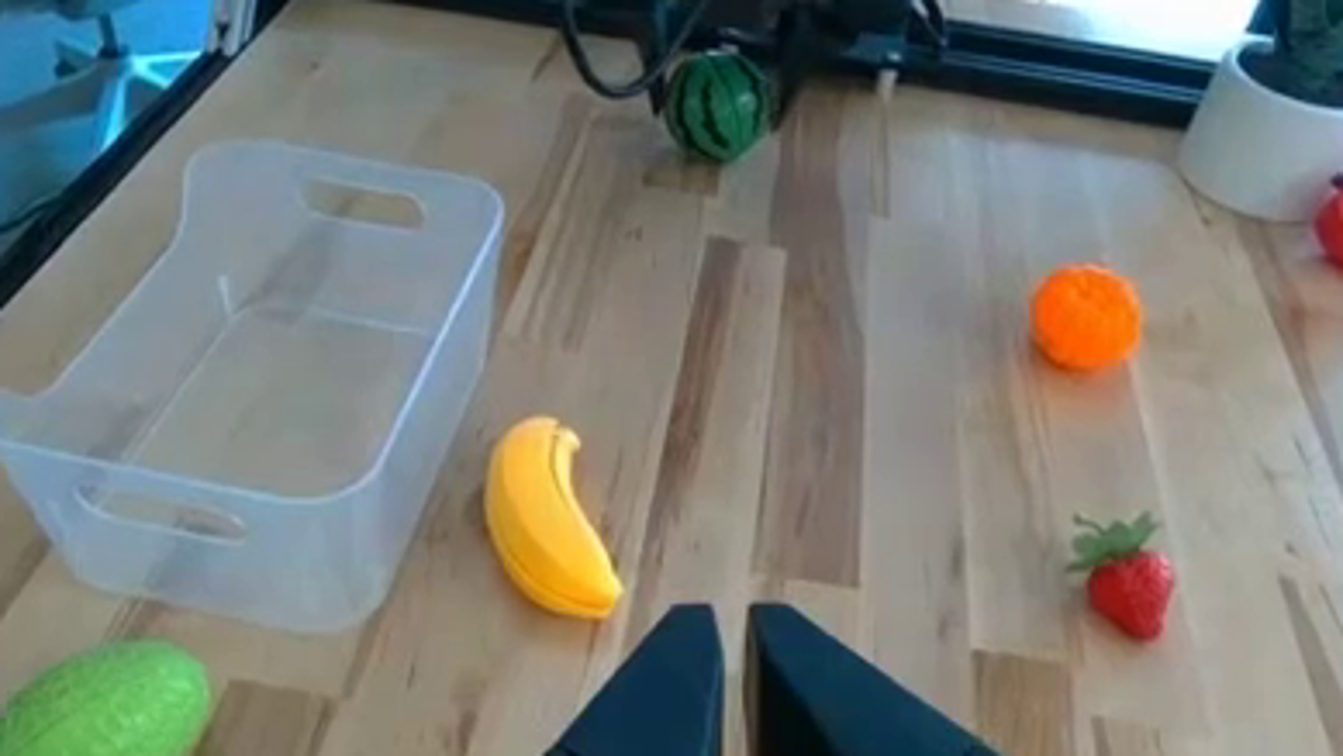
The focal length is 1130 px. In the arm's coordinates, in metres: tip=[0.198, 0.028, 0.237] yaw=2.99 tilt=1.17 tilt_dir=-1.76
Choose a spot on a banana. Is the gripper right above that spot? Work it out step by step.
Banana: at (550, 547)
Spot straight below the gripper: below the image
Offset right in the image: about -0.020 m
Offset up in the image: about 0.210 m
Image right, in the arm's axes = (cos(yaw), sin(yaw)) = (cos(2.99), sin(2.99)) = (-0.989, 0.151)
Image up, in the arm's axes = (-sin(yaw), cos(yaw)) = (-0.151, -0.989)
Move = offset right * image right + offset up * image up = -0.020 * (-0.989, 0.151) + 0.210 * (-0.151, -0.989) = (-0.012, -0.211) m
Target = tip + move = (0.198, 0.028) + (-0.012, -0.211) = (0.186, -0.183) m
Length of the move = sqrt((-0.012)^2 + (-0.211)^2) = 0.211 m
Lined up (within 0.02 m)? 0.211 >= 0.02, so no
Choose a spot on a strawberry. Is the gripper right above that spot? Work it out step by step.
Strawberry: at (1134, 574)
Spot straight below the gripper: below the image
Offset right in the image: about 0.207 m
Offset up in the image: about 0.220 m
Image right, in the arm's axes = (cos(yaw), sin(yaw)) = (cos(2.99), sin(2.99)) = (-0.989, 0.151)
Image up, in the arm's axes = (-sin(yaw), cos(yaw)) = (-0.151, -0.989)
Move = offset right * image right + offset up * image up = 0.207 * (-0.989, 0.151) + 0.220 * (-0.151, -0.989) = (-0.238, -0.186) m
Target = tip + move = (0.198, 0.028) + (-0.238, -0.186) = (-0.040, -0.158) m
Length of the move = sqrt((-0.238)^2 + (-0.186)^2) = 0.302 m
Lined up (within 0.02 m)? 0.302 >= 0.02, so no
